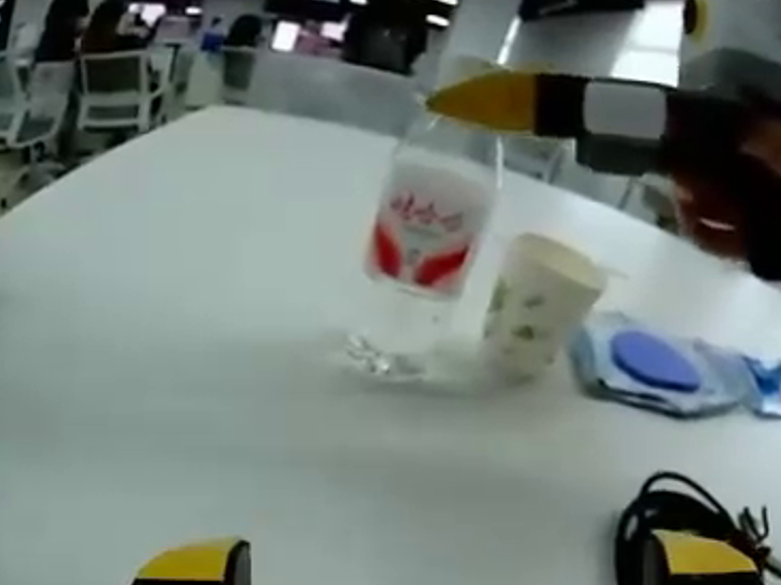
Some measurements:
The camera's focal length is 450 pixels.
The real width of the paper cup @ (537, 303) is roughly 5.5 centimetres.
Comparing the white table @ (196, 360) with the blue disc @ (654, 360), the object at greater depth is the blue disc.
